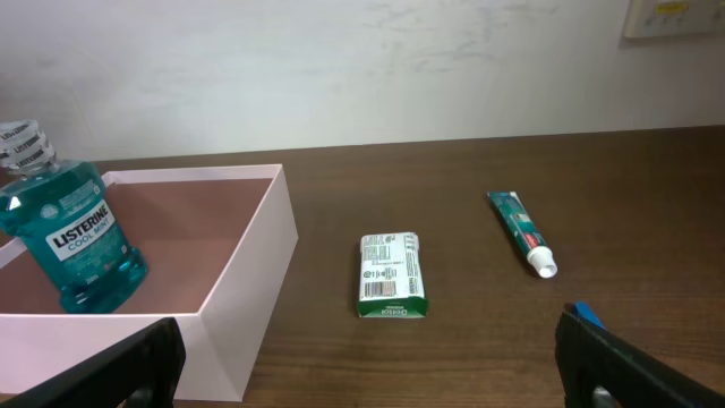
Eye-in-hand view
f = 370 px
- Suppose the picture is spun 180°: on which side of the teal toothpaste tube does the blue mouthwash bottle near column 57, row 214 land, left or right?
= right
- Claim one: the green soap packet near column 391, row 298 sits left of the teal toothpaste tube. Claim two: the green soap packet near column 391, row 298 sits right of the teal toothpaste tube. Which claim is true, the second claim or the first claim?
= the first claim
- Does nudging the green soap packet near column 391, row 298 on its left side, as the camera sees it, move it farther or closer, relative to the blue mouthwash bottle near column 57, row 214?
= farther
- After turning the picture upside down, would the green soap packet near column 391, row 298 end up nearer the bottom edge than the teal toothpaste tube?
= no
